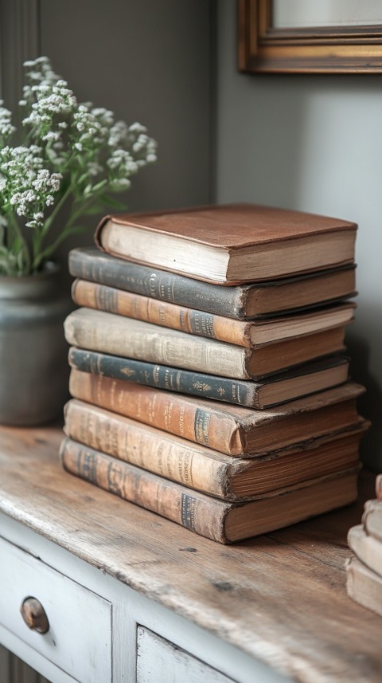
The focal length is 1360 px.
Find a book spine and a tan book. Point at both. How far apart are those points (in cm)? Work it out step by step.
Book spine: at (165, 377), depth ≈ 113.0 cm
Tan book: at (208, 460), depth ≈ 108.0 cm
Difference across the image ≈ 7.3 cm
Depth difference = 113.0 - 108.0 = 5.0 cm
Distance = sqrt(difference across the image^2 + depth difference^2) = sqrt(7.3^2 + 5.0^2) = 8.8 cm
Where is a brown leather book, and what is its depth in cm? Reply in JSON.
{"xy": [203, 505], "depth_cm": 108.5}
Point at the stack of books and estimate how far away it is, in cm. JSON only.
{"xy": [216, 367], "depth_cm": 109.2}
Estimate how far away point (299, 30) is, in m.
1.26
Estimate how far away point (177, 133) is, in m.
1.41
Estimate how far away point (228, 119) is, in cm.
139.2
